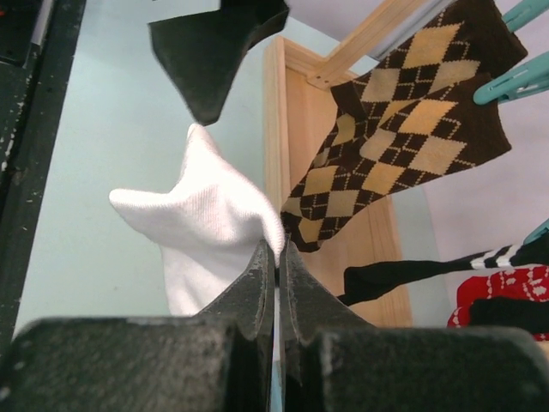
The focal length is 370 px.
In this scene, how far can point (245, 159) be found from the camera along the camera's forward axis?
588 mm

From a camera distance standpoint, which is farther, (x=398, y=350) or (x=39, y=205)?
(x=39, y=205)

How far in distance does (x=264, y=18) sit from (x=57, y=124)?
12.89 inches

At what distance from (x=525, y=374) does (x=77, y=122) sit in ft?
1.727

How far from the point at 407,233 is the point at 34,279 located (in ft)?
2.054

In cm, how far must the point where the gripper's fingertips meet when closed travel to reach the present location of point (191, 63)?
14.1

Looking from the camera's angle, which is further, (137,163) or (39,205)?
(137,163)

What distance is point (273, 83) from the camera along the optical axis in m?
0.638

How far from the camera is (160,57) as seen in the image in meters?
0.227

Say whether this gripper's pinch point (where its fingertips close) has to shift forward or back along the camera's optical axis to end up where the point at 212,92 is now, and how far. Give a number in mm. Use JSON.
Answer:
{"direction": "forward", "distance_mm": 76}

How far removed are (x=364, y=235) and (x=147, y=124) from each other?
0.393 meters

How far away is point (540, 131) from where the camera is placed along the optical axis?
2.065ft

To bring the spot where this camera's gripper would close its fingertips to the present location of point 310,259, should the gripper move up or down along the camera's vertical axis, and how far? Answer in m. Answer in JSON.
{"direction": "down", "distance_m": 0.066}

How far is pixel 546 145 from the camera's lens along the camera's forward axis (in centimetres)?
61.7

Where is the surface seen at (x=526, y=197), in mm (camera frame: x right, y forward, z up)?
(440, 633, 14)

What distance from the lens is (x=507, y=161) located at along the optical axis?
2.202ft

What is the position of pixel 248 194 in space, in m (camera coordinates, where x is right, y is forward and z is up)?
(-0.010, 0.135, 0.004)

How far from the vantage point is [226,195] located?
0.138 meters

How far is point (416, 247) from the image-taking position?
73.4 cm

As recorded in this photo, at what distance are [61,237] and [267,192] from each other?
282 mm

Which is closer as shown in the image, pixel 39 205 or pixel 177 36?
pixel 177 36

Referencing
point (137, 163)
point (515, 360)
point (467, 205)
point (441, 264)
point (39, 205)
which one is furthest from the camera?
point (467, 205)

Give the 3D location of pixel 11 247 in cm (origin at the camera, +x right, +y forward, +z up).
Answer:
(-27.4, 38.6, -4.3)

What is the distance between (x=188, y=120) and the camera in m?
0.555

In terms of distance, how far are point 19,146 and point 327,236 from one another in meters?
0.370

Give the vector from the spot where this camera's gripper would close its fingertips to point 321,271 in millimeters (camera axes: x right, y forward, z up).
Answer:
(72, 429, -86)

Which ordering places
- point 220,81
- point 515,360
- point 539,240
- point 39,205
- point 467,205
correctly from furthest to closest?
point 467,205 → point 39,205 → point 539,240 → point 220,81 → point 515,360
